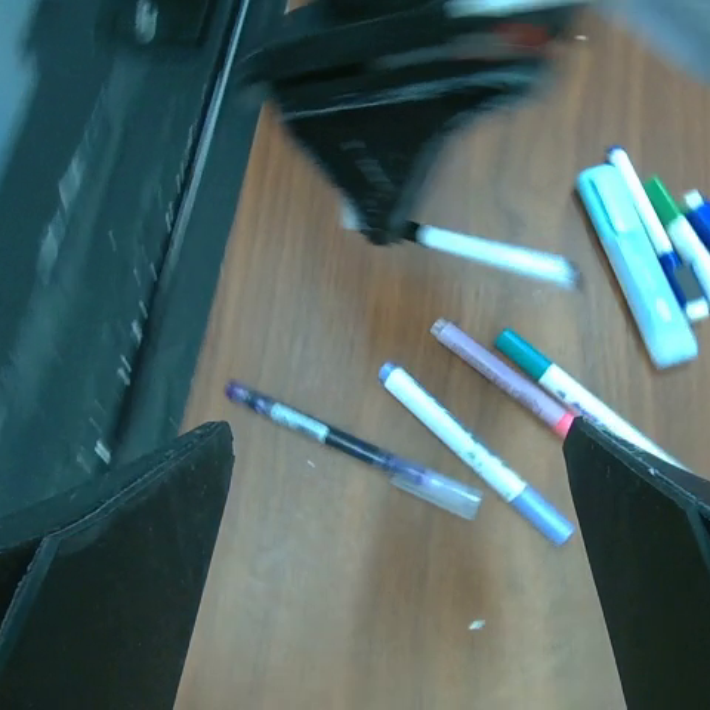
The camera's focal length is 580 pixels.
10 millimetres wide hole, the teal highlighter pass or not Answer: No
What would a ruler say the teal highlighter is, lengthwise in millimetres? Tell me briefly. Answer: I'd say 118 millimetres.
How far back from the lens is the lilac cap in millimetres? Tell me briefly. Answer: I'd say 277 millimetres.
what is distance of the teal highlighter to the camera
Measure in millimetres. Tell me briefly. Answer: Roughly 307 millimetres.
